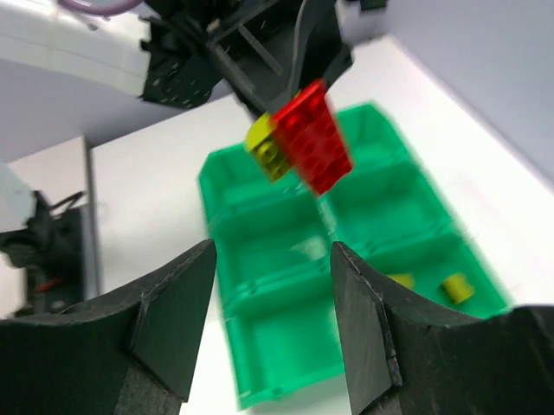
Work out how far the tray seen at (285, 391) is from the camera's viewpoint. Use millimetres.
Estimated at 352 mm.
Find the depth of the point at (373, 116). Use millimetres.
It's 568 mm away.
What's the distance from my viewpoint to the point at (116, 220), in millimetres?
I'd estimate 603 mm.
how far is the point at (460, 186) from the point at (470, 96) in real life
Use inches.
I'd say 7 in.
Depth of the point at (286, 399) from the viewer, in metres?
About 0.42 m from the camera.
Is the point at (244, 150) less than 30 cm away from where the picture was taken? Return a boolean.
False
